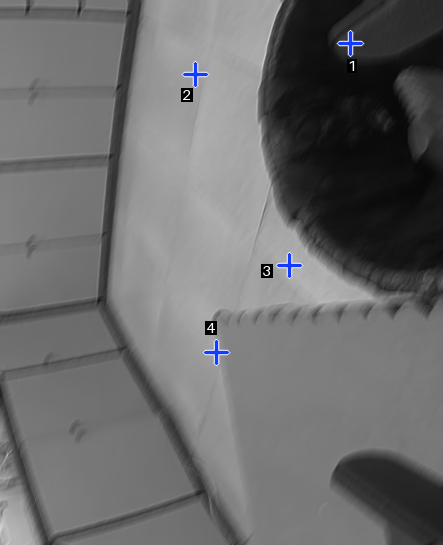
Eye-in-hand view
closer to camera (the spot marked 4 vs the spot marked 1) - The spot marked 1.
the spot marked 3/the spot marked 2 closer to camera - The spot marked 3.
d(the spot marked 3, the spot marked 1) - 4 ft.
